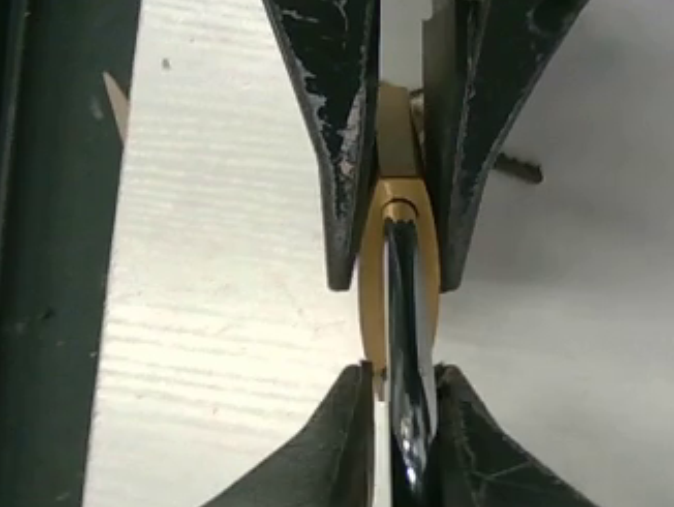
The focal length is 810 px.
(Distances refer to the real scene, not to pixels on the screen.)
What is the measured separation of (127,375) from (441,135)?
12.9 cm

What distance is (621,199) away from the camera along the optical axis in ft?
0.687

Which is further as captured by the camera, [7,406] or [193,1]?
[7,406]

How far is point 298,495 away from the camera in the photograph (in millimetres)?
86

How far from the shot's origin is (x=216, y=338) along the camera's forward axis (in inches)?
9.13

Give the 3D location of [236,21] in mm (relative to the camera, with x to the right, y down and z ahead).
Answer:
(-27, -64, 228)

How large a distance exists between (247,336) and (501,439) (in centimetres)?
13.6

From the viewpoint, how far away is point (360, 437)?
10.8 centimetres

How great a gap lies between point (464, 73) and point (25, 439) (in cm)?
19.4

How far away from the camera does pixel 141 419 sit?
0.237m

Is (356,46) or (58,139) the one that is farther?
(58,139)

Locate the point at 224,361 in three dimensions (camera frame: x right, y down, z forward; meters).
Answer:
(-0.032, 0.031, 0.232)

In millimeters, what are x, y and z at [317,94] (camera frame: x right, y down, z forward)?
(-3, -26, 137)

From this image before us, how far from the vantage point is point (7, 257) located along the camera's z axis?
260 millimetres

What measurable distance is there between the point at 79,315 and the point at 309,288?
0.256ft

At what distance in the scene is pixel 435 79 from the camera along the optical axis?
15.9 cm

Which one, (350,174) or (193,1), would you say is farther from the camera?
(193,1)

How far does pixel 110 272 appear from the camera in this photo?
0.238 metres

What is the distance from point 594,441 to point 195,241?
12.4 cm

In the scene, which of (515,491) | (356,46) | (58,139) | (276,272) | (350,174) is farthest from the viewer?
(58,139)

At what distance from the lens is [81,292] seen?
256 mm

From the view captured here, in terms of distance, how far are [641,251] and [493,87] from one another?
96 mm

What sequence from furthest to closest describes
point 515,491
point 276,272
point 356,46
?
point 276,272 > point 356,46 > point 515,491
